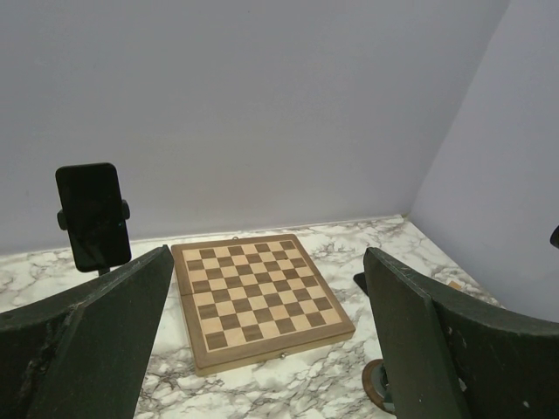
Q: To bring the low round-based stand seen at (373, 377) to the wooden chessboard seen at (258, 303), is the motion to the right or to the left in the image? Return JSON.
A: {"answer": "left"}
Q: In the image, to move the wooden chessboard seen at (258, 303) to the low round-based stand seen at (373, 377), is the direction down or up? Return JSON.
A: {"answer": "down"}
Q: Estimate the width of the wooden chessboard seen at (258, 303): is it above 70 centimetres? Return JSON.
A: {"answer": false}
